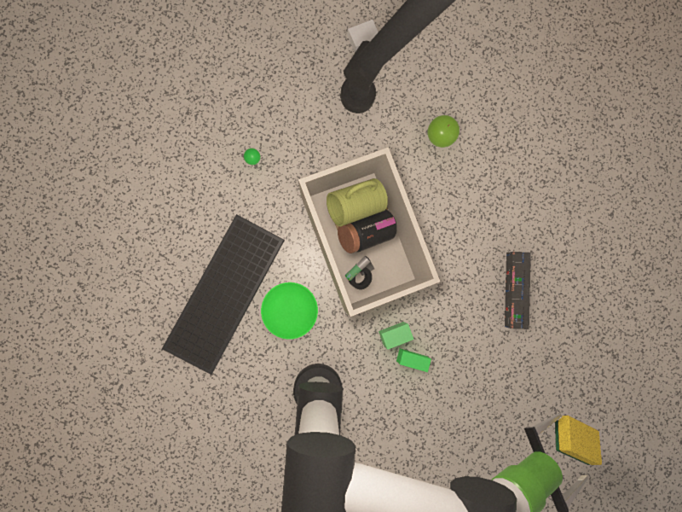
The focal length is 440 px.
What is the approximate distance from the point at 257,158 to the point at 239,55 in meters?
0.270

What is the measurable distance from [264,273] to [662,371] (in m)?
1.025

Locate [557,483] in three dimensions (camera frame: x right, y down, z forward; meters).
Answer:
(0.336, 0.351, 0.677)

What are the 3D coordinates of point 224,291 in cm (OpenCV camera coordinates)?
(-27.4, 8.3, 103.1)

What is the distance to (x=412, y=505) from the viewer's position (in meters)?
0.549

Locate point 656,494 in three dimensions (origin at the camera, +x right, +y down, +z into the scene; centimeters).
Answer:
(78.2, 59.0, 108.5)

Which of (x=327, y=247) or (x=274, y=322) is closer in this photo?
(x=327, y=247)

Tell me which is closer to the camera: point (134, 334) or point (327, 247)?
point (327, 247)

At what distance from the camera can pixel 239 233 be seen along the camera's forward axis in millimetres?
1038

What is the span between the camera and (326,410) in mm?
762

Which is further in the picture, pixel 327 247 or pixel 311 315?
pixel 311 315

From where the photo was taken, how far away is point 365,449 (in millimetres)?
1045

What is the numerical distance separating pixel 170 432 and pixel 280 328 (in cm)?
34.8

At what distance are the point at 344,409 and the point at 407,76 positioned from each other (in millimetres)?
835

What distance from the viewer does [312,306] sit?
1042 millimetres

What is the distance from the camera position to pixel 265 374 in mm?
1040

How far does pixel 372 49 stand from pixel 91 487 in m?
1.125

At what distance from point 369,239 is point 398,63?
49.1 cm

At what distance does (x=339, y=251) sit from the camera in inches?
41.91

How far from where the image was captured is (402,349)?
3.461ft

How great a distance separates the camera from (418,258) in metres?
0.972
